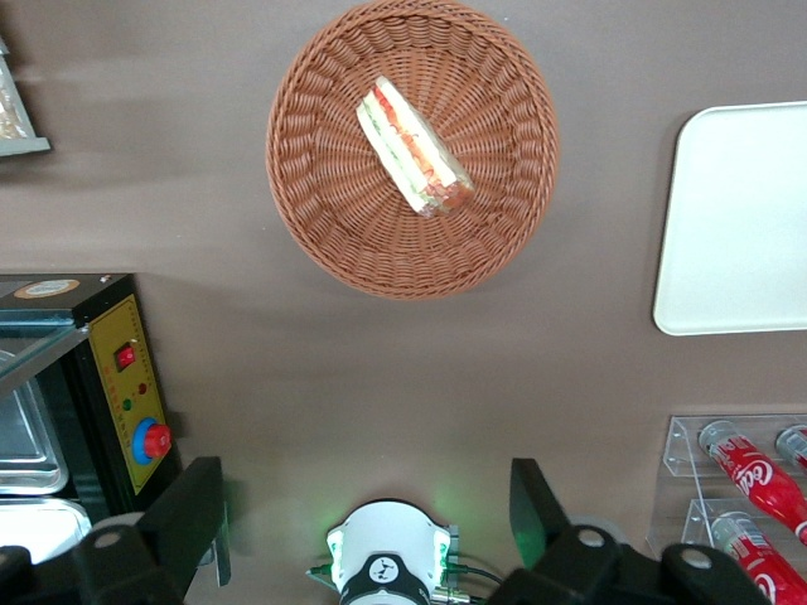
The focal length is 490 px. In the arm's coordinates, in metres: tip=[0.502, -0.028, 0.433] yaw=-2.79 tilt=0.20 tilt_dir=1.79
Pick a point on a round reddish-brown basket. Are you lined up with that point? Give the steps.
Round reddish-brown basket: pixel (460, 68)
Going straight down, the gripper lands at: (404, 222)
Gap right in the image ≈ 0.059 m
Gap up in the image ≈ 0.157 m
Image right, in the arm's axes = (cos(yaw), sin(yaw)) = (cos(-2.79), sin(-2.79)) = (-0.939, -0.344)
Image up, in the arm's axes = (-sin(yaw), cos(yaw)) = (0.344, -0.939)
Move = gap right × image right + gap up × image up = 0.059 × (-0.939, -0.344) + 0.157 × (0.344, -0.939) = (-0.001, -0.168) m
New position = tip + move = (0.502, -0.028) + (-0.001, -0.168) = (0.501, -0.196) m
Length of the move = √((-0.001)² + (-0.168)²) = 0.168 m
Lined up (within 0.02 m)? 0.168 ≥ 0.02, so no
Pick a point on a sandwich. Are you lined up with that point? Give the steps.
Sandwich: pixel (430, 177)
Going straight down, the gripper lands at: (404, 222)
Gap right in the image ≈ 0.027 m
Gap up in the image ≈ 0.062 m
Image right, in the arm's axes = (cos(yaw), sin(yaw)) = (cos(-2.79), sin(-2.79)) = (-0.939, -0.344)
Image up, in the arm's axes = (-sin(yaw), cos(yaw)) = (0.344, -0.939)
Move = gap right × image right + gap up × image up = 0.027 × (-0.939, -0.344) + 0.062 × (0.344, -0.939) = (-0.004, -0.068) m
New position = tip + move = (0.502, -0.028) + (-0.004, -0.068) = (0.498, -0.096) m
Length of the move = √((-0.004)² + (-0.068)²) = 0.068 m
Lined up (within 0.02 m)? 0.068 ≥ 0.02, so no
